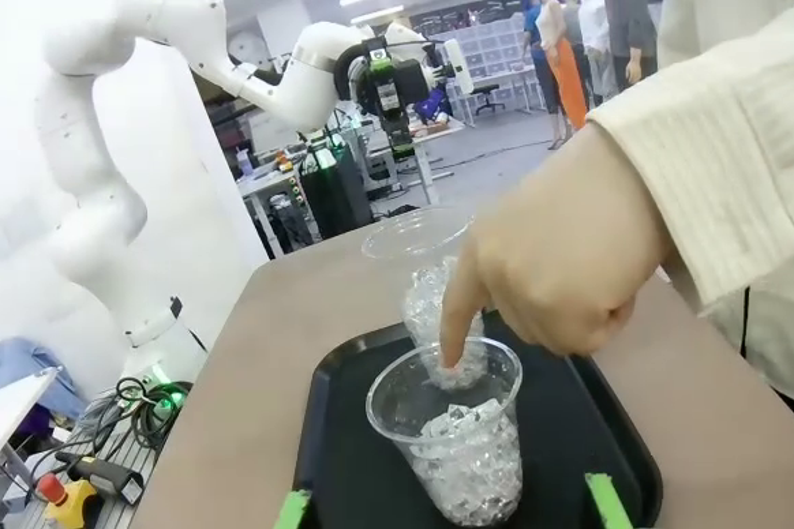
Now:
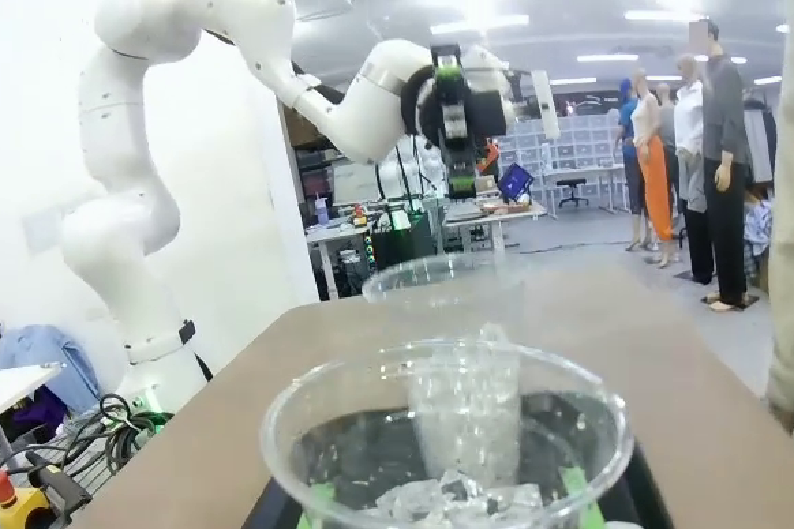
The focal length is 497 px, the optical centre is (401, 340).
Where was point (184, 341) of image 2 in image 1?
[176, 316]
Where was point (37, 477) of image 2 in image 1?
[76, 472]
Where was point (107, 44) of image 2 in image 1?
[55, 69]
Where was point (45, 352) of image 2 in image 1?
[17, 364]
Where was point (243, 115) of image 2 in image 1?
[163, 92]
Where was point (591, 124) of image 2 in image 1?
[496, 31]
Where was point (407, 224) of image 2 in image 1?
[332, 161]
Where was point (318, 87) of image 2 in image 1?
[256, 73]
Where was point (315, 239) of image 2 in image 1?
[246, 192]
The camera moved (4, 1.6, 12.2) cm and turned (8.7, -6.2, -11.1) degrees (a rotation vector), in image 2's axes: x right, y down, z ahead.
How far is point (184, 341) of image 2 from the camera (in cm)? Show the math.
Same point in image 1: (176, 316)
Lens distortion: too large to triangulate
Depth by eye ≈ 74.9 cm
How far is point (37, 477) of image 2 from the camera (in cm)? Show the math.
Same point in image 1: (76, 472)
Lens distortion: too large to triangulate
Depth by eye ≈ 59.9 cm
